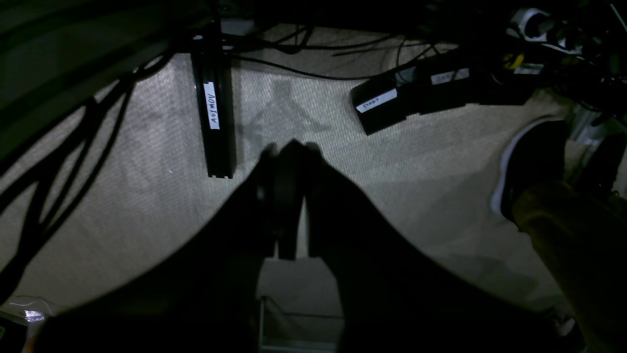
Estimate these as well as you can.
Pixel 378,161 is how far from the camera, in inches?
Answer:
27.0 in or so.
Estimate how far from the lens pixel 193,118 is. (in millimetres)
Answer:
Somewhere near 611 mm.
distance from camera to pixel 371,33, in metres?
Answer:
0.515 m from the camera.
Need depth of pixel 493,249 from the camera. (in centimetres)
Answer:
Roughly 91.4 cm.
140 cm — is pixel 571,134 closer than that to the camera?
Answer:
yes
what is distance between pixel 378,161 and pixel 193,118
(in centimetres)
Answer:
Estimated: 45.5 cm.
